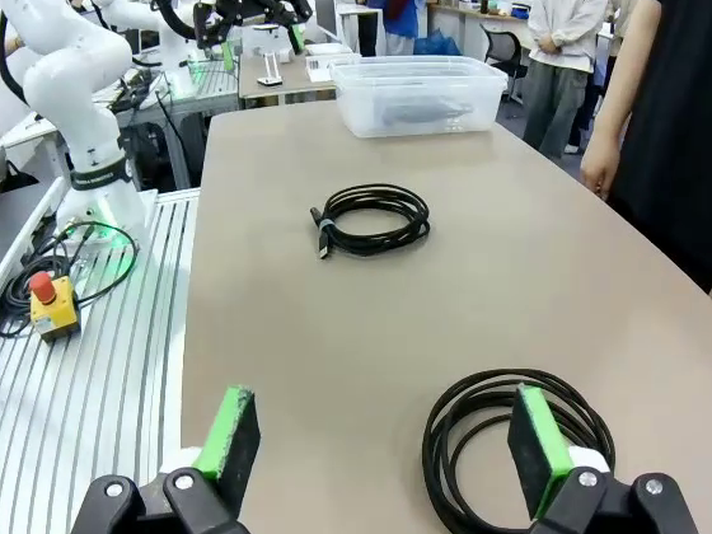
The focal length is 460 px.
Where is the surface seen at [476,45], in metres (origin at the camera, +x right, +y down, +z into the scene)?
(1.037, -1.956, 3.638)

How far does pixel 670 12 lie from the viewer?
559 millimetres

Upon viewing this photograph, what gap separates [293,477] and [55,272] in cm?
66.0

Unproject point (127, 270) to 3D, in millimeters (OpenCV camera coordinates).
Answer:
(-416, 3, 771)

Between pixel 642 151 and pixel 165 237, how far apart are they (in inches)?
35.93

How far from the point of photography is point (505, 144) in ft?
2.698

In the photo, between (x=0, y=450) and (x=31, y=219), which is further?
(x=31, y=219)

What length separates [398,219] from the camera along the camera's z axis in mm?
596

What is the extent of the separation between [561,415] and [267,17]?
21.63 inches

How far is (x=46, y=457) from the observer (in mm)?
459

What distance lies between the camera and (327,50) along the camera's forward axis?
92.92 inches

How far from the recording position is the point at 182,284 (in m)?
0.739

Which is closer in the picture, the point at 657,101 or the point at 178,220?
the point at 657,101

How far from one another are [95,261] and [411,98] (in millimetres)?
669

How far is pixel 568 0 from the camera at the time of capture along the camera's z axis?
1.855 m

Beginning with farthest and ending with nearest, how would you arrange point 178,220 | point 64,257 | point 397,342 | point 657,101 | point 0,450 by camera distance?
point 178,220
point 64,257
point 657,101
point 0,450
point 397,342

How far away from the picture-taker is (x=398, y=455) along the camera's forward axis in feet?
1.058
